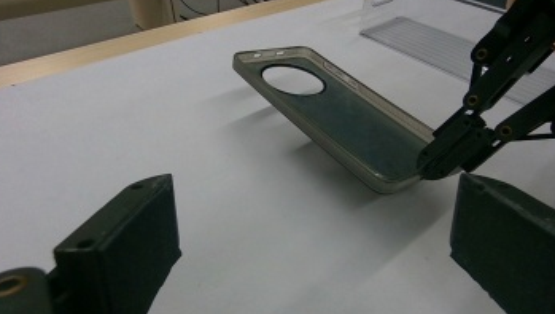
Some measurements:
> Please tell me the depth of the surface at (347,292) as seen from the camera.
0.185 metres
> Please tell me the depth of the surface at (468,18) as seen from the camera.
0.347 metres
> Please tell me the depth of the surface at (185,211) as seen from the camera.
0.225 metres
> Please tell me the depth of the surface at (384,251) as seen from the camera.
0.205 metres
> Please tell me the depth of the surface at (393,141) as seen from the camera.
0.245 metres
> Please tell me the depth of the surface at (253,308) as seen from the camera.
0.177 metres
